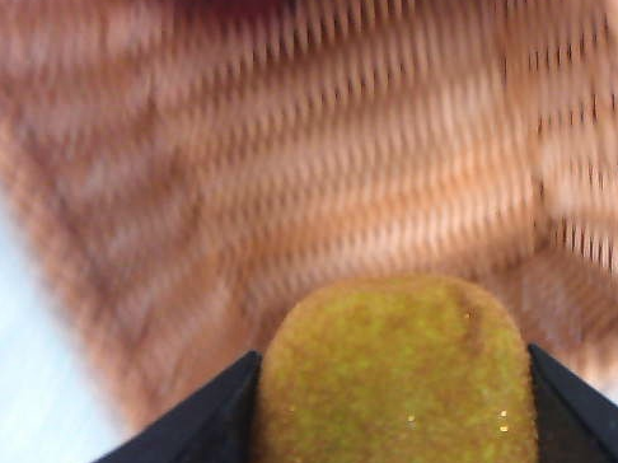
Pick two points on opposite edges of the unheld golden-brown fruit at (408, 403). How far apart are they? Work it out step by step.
True size ≈ 4.8 cm
Edges: (257, 403), (533, 403)
Size in pixels = 533 - 257 = 276 px
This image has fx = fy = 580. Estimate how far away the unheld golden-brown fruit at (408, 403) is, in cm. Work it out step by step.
Distance from the camera = focal length × true size / size in pixels = 580 × 4.8 / 276 = 10.1 cm
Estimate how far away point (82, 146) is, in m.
0.194
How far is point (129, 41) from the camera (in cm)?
21.8
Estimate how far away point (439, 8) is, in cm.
21.8
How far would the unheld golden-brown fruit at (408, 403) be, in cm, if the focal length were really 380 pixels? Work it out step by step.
Distance from the camera = focal length × true size / size in pixels = 380 × 4.8 / 276 = 6.6 cm
